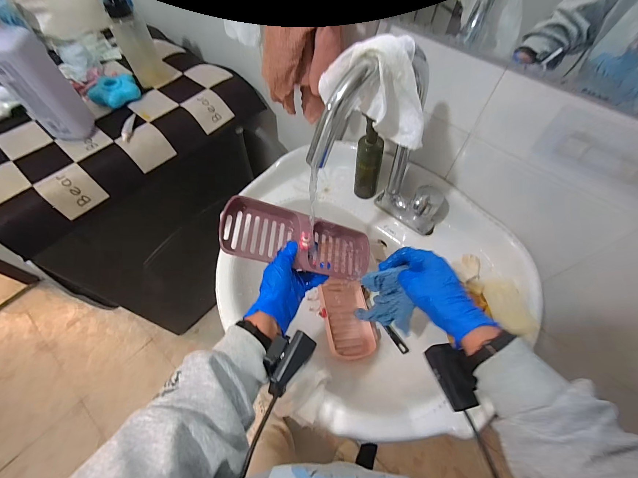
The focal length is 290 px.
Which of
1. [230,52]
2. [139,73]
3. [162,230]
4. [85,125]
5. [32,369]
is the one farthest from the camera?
[32,369]

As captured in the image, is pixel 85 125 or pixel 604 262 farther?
pixel 85 125

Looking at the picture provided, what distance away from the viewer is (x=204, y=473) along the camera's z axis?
24.0 cm

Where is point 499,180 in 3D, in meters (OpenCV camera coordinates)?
(0.311, -0.100, 0.493)

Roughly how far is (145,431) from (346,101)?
354mm

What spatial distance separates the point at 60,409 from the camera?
1.05m

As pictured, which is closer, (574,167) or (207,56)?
(574,167)

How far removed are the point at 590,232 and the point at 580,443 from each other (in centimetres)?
35.2

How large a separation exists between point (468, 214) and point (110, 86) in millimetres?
787

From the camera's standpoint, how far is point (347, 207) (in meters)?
0.60

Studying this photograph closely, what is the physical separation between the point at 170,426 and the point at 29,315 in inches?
57.92

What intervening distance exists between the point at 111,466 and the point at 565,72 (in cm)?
103.1

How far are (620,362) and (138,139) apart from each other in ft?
3.42

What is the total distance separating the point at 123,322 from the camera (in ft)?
4.05

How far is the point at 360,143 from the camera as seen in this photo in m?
0.50

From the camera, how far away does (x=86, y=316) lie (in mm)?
1228

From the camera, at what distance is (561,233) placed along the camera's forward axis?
49.4cm

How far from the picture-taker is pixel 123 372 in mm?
1110

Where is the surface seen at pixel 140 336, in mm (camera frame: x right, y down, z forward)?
(-740, 406, 1188)

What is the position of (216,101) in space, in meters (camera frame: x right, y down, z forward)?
(-0.236, -0.319, 0.661)

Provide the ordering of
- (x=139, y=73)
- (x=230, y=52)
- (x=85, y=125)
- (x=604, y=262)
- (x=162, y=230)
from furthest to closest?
(x=162, y=230) → (x=230, y=52) → (x=139, y=73) → (x=85, y=125) → (x=604, y=262)

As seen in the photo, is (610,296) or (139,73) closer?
(610,296)

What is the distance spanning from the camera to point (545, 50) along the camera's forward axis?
624 mm
